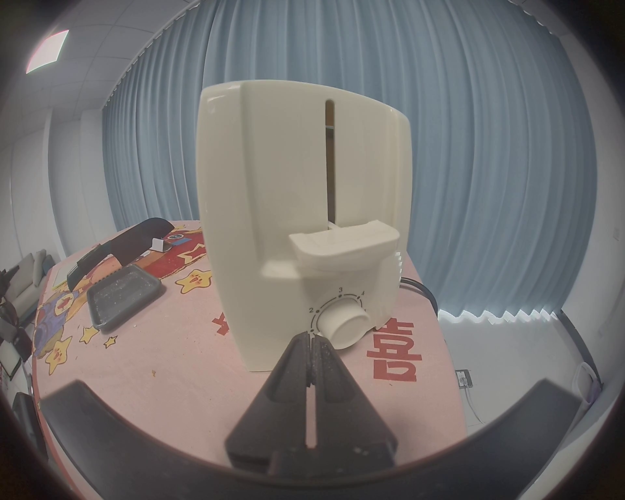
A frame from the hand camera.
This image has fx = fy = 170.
What's the z-distance of the cream-coloured plastic two-slot toaster located at 306,215 from the camera? A rough figure will do. Say it as you would aloud.
seven centimetres
Estimate the camera's range to the surface at 399,198. A rough figure will do. Say it as you would aloud.
nine centimetres
Is it the surface at 187,197 or the surface at 376,192 that's closer to the camera?
the surface at 376,192
